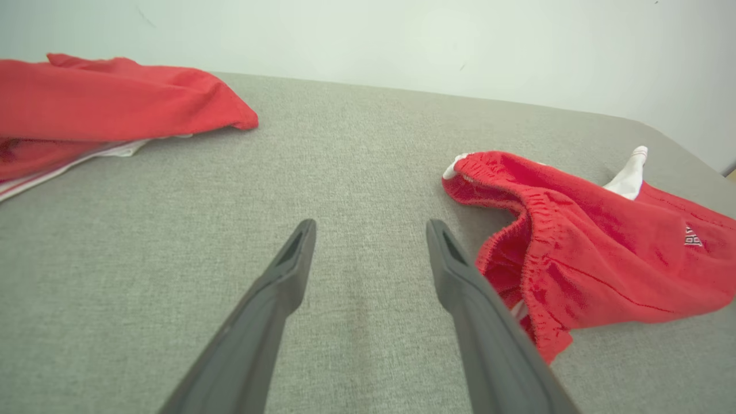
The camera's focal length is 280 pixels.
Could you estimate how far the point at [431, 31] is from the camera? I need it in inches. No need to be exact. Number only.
20
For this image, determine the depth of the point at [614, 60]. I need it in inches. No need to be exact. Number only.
24
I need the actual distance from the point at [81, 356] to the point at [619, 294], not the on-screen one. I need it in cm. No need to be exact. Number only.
29
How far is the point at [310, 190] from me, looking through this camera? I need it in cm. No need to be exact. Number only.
21
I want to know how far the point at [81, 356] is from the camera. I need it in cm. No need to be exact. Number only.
13
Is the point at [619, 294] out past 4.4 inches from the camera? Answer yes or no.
yes
